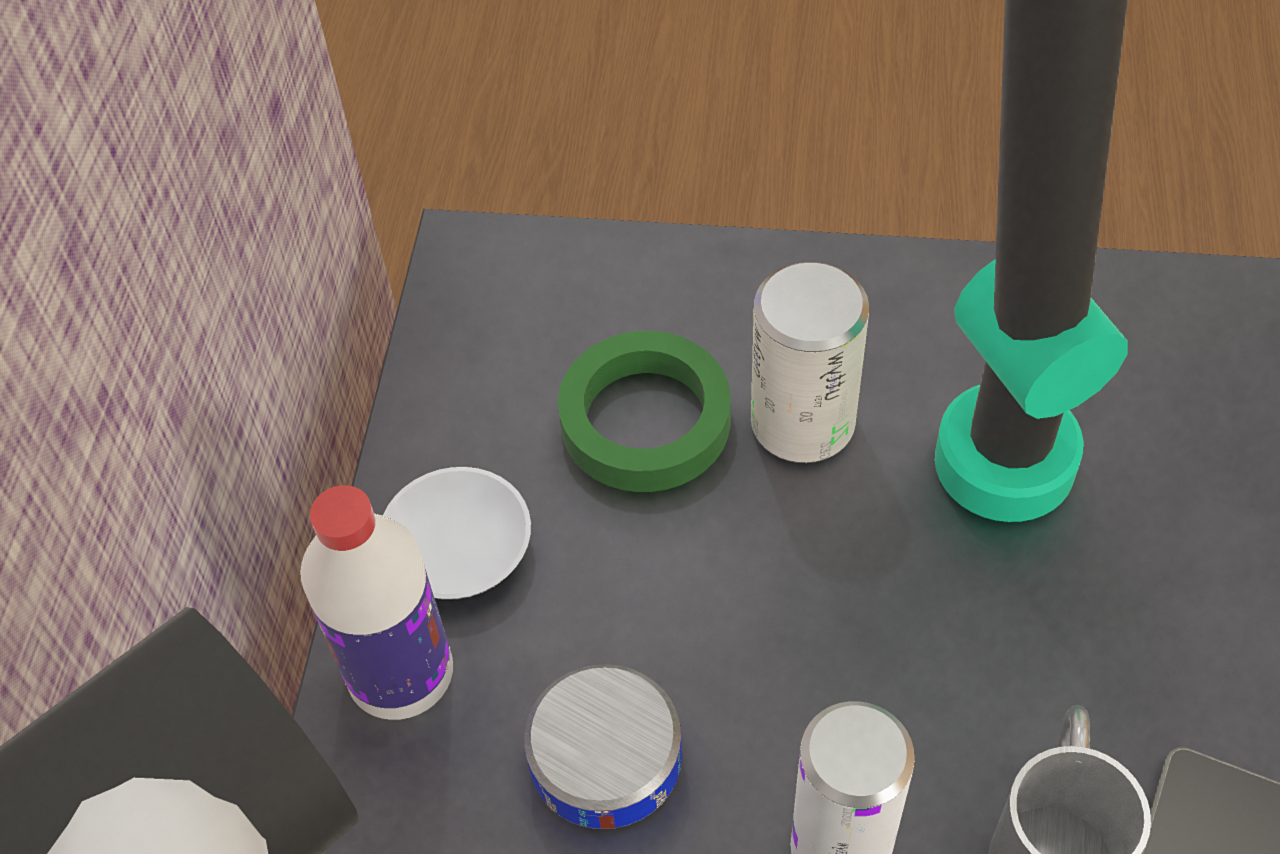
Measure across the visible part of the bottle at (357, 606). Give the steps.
True span ≈ 6.0 cm
Edges: (317, 620), (429, 583)
Span in the image = √((429 - 317)² + (620 - 583)²) = 118 px
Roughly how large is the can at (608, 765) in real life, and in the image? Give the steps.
True span ≈ 8.8 cm
Edges: (584, 667), (624, 825)
Span in the image = √((624 - 584)² + (825 - 667)²) = 163 px
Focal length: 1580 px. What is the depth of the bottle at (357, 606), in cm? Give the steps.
Depth = focal length × true span / span in the image = 1580 × 6.0 / 118 = 80.3 cm
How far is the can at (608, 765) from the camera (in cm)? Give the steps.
Depth = focal length × true span / span in the image = 1580 × 8.8 / 163 = 85.3 cm
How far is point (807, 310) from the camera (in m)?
0.904
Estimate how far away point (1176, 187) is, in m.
2.144
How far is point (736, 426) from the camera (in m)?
1.008
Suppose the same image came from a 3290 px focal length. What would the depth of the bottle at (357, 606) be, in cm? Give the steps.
Depth = focal length × true span / span in the image = 3290 × 6.0 / 118 = 167.3 cm
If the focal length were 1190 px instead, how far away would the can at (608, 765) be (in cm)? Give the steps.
Depth = focal length × true span / span in the image = 1190 × 8.8 / 163 = 64.2 cm
